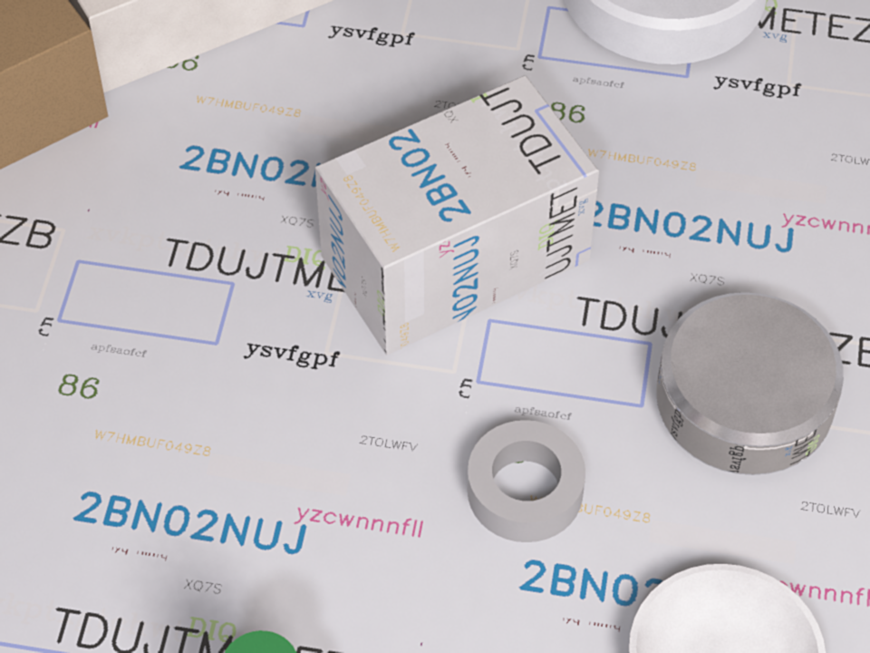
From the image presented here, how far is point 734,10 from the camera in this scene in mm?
1110

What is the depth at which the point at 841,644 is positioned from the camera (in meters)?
0.94

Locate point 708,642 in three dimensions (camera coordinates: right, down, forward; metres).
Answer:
(0.122, 0.140, 0.941)

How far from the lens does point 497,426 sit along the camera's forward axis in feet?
3.23

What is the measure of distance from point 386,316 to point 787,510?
0.682ft

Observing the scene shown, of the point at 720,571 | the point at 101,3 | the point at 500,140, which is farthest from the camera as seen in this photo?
the point at 101,3

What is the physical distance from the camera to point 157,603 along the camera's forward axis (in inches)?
37.60

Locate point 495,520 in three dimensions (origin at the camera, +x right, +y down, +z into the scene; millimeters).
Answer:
(27, 88, 964)

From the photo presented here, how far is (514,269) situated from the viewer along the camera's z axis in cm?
102.9

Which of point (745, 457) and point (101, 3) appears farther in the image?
point (101, 3)

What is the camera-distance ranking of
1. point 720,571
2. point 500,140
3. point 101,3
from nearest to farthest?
point 720,571 < point 500,140 < point 101,3

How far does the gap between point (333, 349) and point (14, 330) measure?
0.16 metres

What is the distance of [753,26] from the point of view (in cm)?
113.9

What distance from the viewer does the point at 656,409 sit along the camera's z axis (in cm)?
101.3

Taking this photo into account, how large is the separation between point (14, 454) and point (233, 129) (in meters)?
0.22

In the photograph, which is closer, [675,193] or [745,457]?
[745,457]

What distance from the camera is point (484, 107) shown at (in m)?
1.02

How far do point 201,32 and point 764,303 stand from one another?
13.26 inches

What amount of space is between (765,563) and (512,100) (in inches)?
9.91

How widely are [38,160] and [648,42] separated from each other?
12.79 inches

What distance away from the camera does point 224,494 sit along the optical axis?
0.99 meters

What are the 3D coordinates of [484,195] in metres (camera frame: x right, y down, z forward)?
(0.023, -0.061, 0.990)
